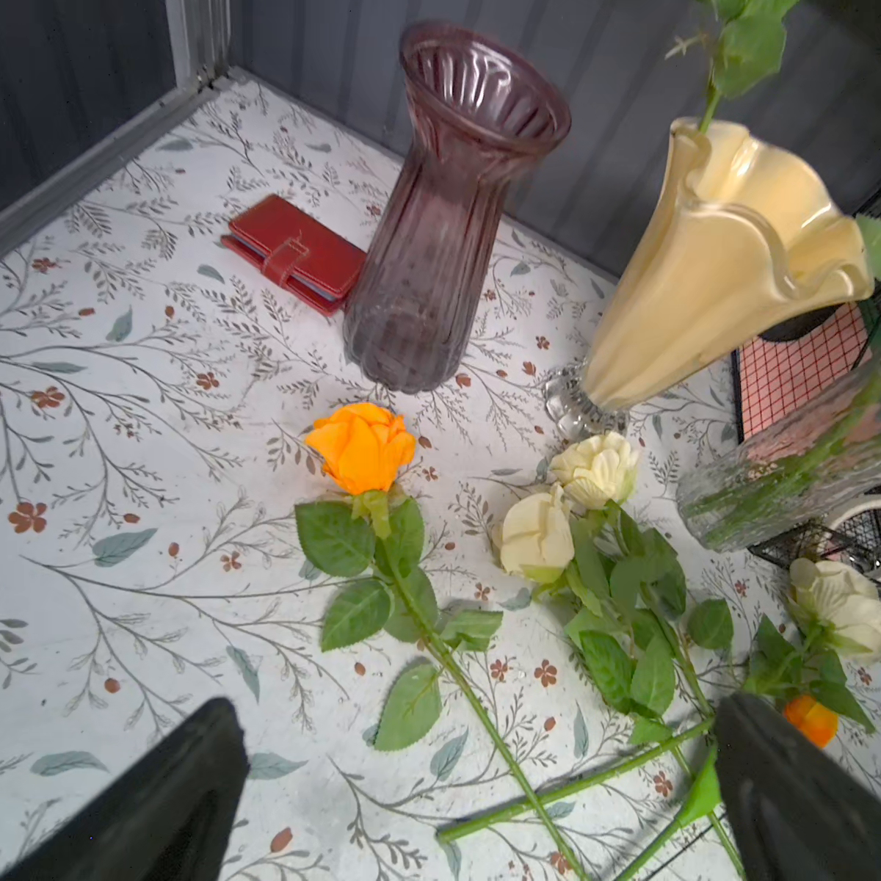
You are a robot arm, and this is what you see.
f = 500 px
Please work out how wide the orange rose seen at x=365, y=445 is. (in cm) The true width of the orange rose seen at x=365, y=445 is 6.1 centimetres.
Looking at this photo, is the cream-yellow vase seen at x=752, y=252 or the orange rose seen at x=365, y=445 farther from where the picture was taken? Comparing how far the cream-yellow vase seen at x=752, y=252 and the orange rose seen at x=365, y=445 are from the camera, the farther is the orange rose.
